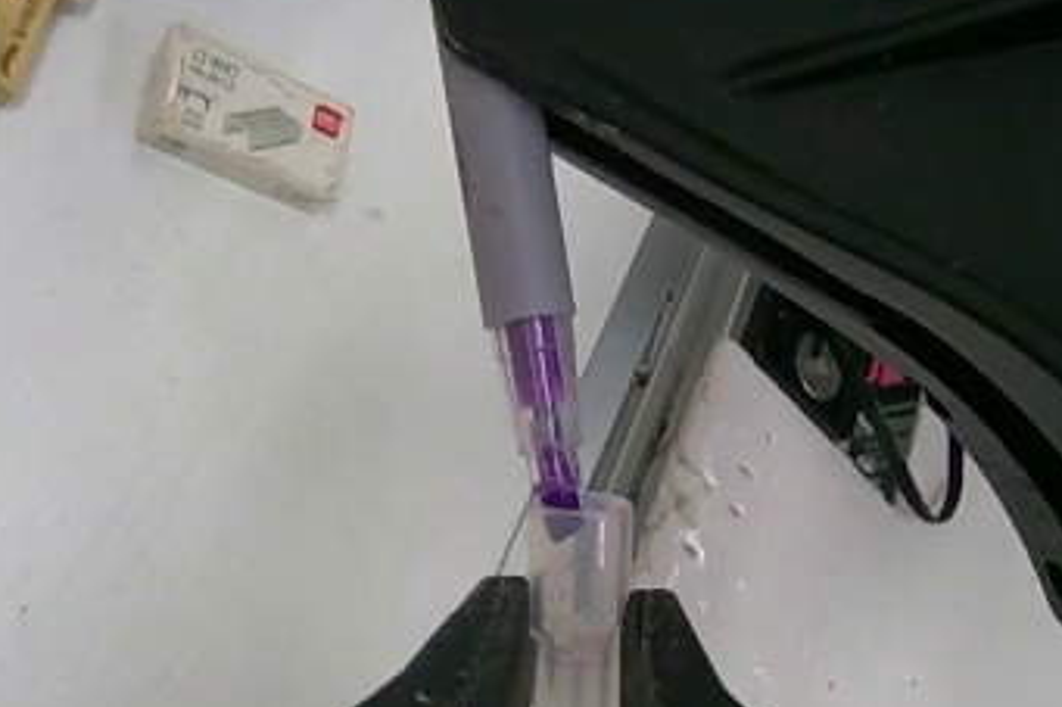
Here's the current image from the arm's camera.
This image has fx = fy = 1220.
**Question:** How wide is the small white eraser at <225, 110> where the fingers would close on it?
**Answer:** around 1.3 inches

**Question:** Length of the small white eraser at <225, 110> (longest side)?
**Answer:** around 2.2 inches

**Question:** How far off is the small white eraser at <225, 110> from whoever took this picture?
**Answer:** around 12.8 inches

